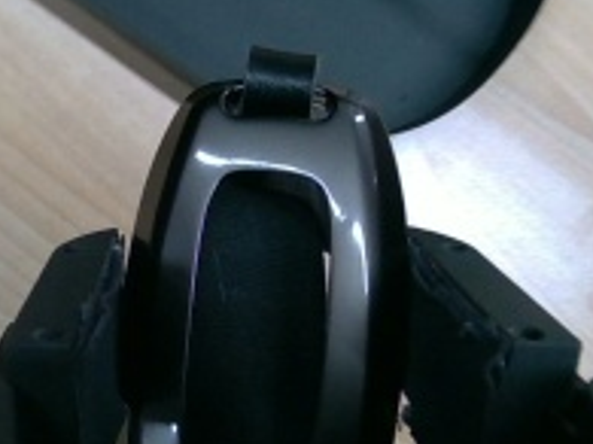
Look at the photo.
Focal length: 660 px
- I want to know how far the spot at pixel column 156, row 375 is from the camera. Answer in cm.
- Approximately 8.8 centimeters.
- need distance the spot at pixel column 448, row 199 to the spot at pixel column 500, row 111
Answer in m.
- My estimate is 0.041 meters.
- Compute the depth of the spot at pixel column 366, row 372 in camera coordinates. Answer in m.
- Around 0.089 meters.
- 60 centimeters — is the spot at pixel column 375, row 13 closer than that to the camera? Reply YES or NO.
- YES.
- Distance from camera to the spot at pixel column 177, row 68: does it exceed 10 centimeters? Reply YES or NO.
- YES.
